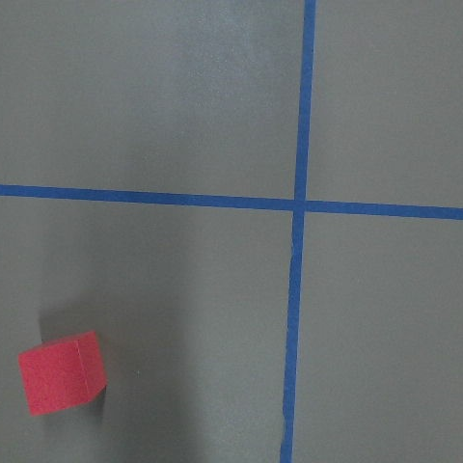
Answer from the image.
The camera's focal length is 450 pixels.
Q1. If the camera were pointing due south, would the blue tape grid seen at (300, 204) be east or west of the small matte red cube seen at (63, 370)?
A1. west

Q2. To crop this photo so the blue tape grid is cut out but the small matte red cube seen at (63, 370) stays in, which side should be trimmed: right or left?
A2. right

